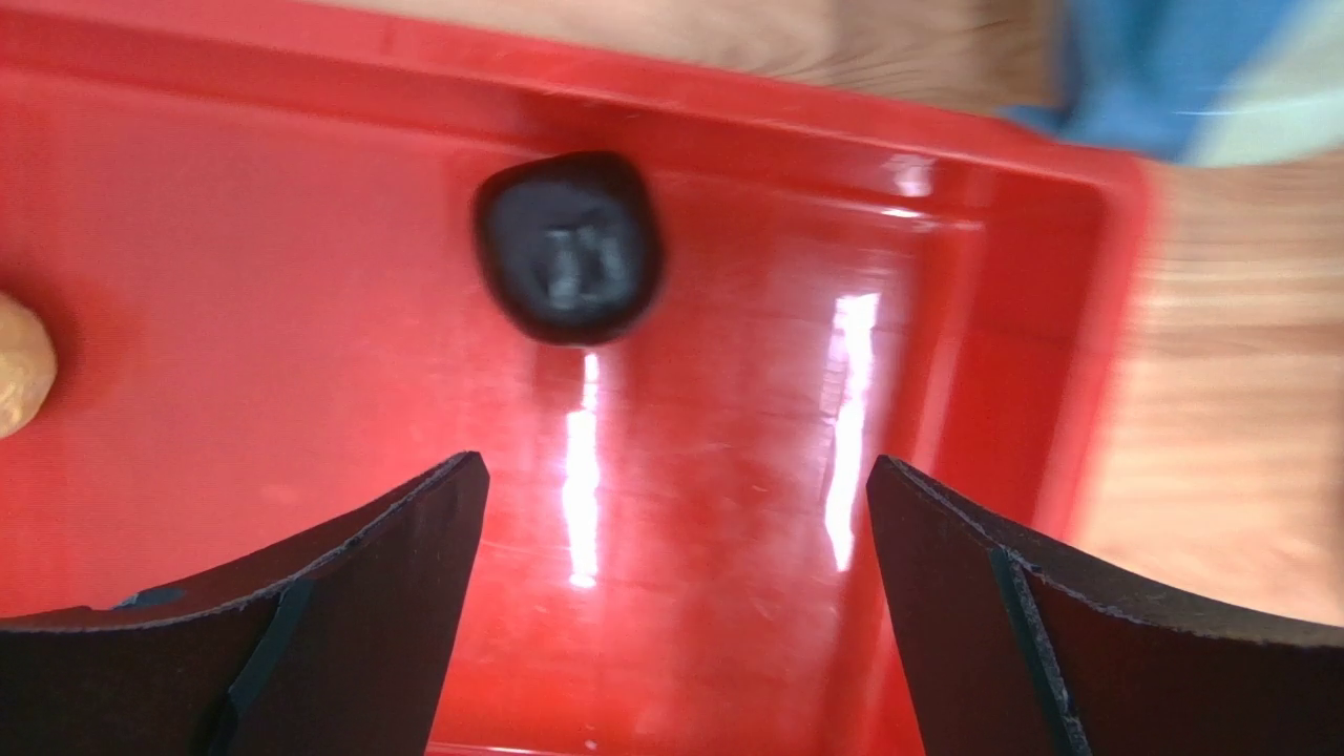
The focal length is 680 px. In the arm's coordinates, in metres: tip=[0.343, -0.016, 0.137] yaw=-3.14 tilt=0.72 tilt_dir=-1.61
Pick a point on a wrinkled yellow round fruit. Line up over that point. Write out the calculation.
Wrinkled yellow round fruit: pixel (25, 344)
Going straight down, the gripper lands at: (667, 385)
Offset right in the picture ≈ -0.225 m
Offset up in the picture ≈ 0.016 m
Picture right, in the arm's axes = (cos(yaw), sin(yaw)) = (cos(-3.14), sin(-3.14)) = (-1.000, -0.002)
Picture up, in the arm's axes = (-sin(yaw), cos(yaw)) = (0.002, -1.000)
Move = offset right × picture right + offset up × picture up = -0.225 × (-1.000, -0.002) + 0.016 × (0.002, -1.000) = (0.225, -0.016) m
Target = tip + move = (0.343, -0.016) + (0.225, -0.016) = (0.568, -0.032) m
Length of the move = √(0.225² + (-0.016)²) = 0.226 m
Lined up to begin with (within 0.02 m)? 0.226 ≥ 0.02, so no
